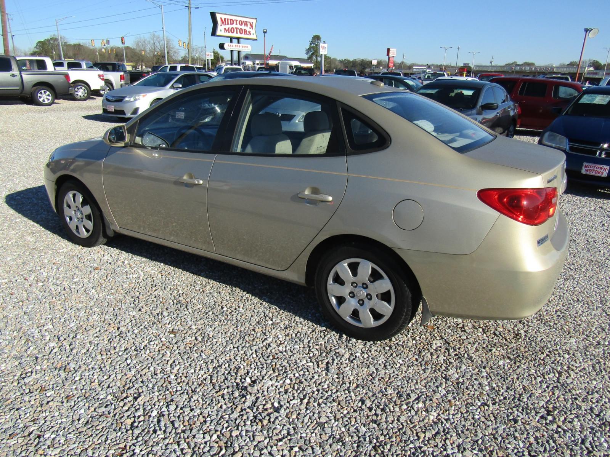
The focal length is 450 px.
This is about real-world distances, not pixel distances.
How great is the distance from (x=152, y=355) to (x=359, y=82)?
2408 mm

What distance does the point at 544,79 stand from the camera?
13.4 metres

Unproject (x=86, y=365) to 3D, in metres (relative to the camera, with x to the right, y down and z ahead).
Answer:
(-1.32, 0.83, 2.75)

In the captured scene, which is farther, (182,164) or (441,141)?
(182,164)

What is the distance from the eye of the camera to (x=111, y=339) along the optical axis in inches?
119

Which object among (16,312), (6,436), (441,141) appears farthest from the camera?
(16,312)

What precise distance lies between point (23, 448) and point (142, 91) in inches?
522

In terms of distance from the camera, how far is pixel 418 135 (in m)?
2.71

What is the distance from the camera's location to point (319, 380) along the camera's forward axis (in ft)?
8.81

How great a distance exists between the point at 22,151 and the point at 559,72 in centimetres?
6244

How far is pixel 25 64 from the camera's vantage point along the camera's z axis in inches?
723

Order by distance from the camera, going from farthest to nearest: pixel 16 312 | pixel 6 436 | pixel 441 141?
pixel 16 312
pixel 441 141
pixel 6 436

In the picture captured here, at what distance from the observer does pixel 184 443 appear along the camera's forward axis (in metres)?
2.21

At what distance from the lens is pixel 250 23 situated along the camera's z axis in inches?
1496

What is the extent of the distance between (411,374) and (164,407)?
56.4 inches

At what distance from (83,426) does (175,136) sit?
7.35 ft

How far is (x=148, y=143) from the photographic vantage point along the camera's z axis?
12.5 ft

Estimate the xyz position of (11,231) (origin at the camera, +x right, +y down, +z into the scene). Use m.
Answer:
(-3.19, 0.03, 4.95)

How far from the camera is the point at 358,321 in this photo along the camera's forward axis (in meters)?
3.00

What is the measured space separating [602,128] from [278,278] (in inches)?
245

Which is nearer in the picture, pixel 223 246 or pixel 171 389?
pixel 171 389

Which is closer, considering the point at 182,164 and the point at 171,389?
the point at 171,389

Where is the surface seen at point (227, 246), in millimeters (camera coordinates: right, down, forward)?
(-581, 139, 3426)
